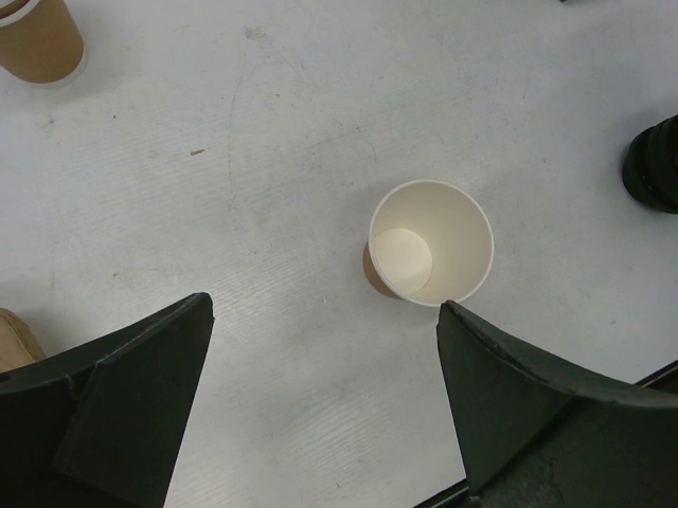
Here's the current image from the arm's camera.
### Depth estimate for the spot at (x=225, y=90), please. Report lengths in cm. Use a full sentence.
The spot at (x=225, y=90) has a depth from the camera of 37.6 cm.

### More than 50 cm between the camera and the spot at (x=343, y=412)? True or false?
false

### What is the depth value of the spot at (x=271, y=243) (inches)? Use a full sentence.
The distance between the lens and the spot at (x=271, y=243) is 14.1 in.

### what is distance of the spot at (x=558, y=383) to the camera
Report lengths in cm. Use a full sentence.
The z-distance from the camera to the spot at (x=558, y=383) is 7.5 cm.

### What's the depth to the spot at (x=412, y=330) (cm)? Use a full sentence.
The range from the camera to the spot at (x=412, y=330) is 35.9 cm.

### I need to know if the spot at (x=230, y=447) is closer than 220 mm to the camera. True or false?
false

